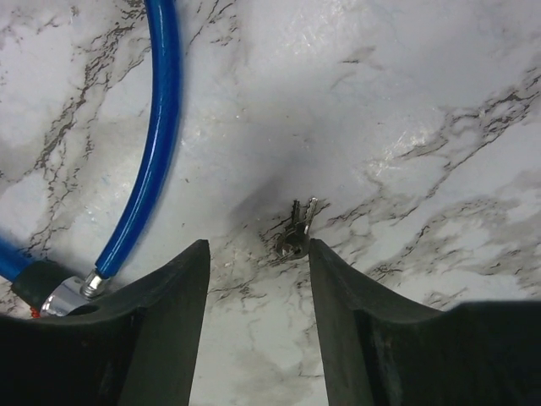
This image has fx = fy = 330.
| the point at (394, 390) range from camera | 5 cm. |
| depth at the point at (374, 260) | 17 cm. |
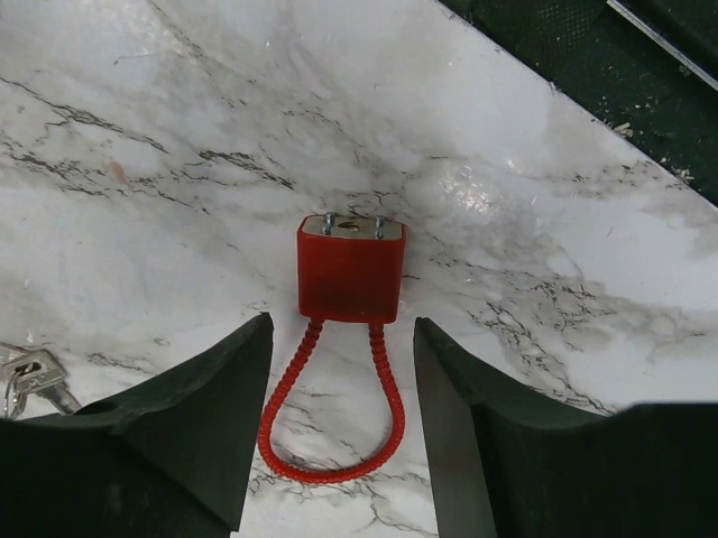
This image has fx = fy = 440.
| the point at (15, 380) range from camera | 18 cm. |
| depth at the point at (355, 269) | 14 cm. |
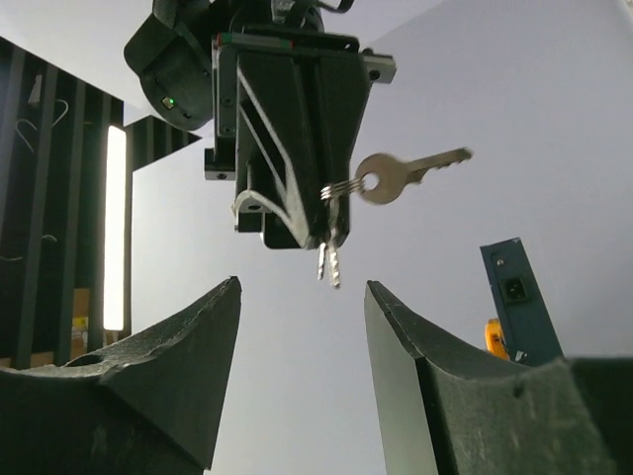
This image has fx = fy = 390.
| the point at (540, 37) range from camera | 70 cm. |
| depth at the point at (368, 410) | 72 cm. |
